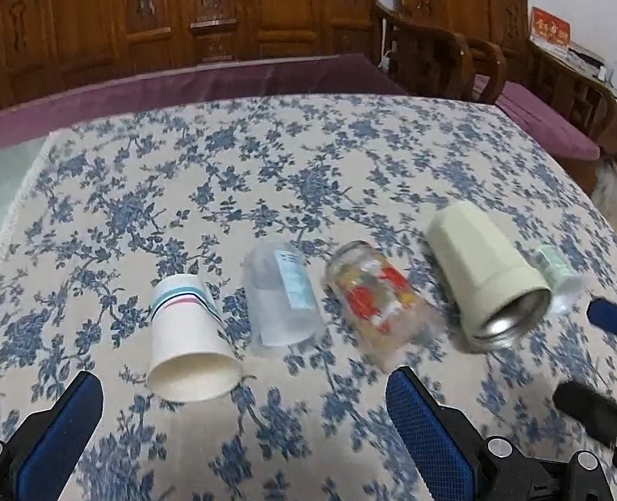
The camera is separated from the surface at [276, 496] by 21 cm.
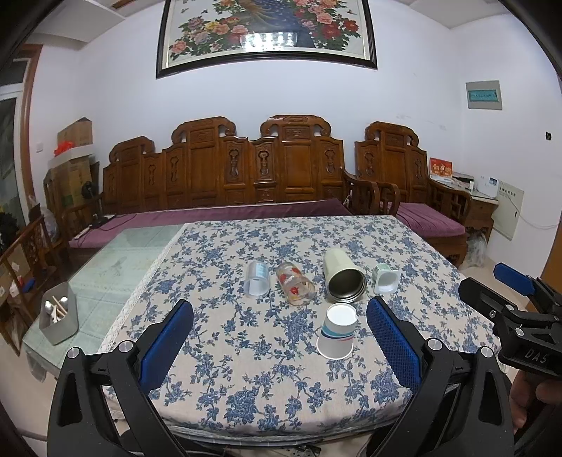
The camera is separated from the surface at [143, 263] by 62 cm.
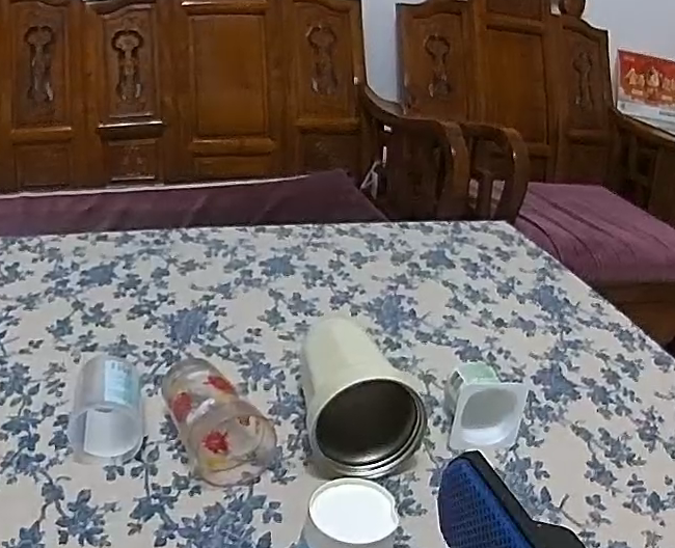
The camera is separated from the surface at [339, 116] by 160 cm.
